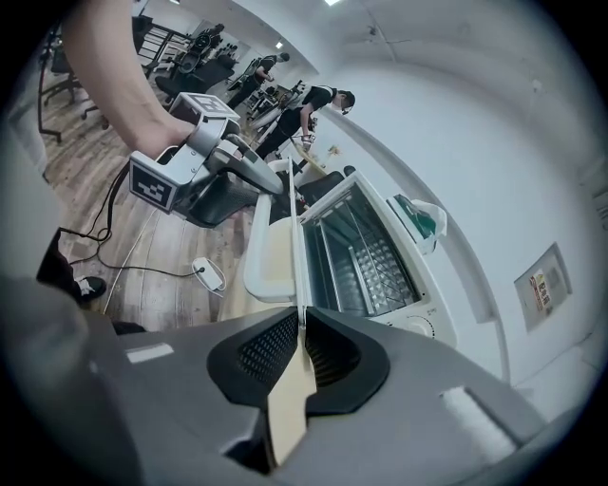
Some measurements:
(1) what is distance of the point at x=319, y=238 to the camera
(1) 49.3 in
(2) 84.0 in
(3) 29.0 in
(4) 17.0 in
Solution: (4)
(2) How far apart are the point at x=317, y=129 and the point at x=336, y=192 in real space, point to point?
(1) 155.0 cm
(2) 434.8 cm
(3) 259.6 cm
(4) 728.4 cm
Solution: (3)
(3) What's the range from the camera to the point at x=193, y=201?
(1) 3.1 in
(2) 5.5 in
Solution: (2)
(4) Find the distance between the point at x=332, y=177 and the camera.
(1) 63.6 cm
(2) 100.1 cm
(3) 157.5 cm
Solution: (3)
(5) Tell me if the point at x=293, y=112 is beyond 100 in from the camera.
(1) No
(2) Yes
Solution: (1)
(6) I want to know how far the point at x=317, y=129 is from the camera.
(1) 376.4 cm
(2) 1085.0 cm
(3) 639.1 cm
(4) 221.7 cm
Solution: (4)
